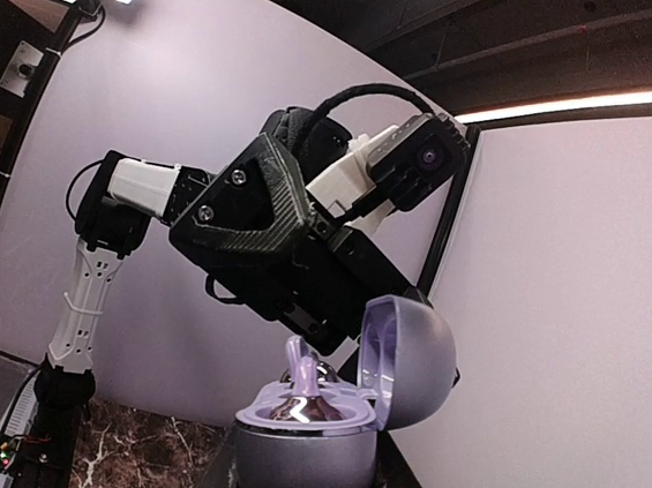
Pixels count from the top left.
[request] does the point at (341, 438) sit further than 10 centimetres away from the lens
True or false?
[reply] false
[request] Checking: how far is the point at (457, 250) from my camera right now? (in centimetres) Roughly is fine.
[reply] 100 centimetres
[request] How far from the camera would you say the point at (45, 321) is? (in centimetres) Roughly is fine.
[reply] 65 centimetres
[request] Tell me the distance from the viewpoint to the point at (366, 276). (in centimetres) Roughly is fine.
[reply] 21 centimetres
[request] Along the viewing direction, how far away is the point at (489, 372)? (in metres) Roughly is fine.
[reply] 0.78 metres
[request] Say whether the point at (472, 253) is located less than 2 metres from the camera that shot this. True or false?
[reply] true
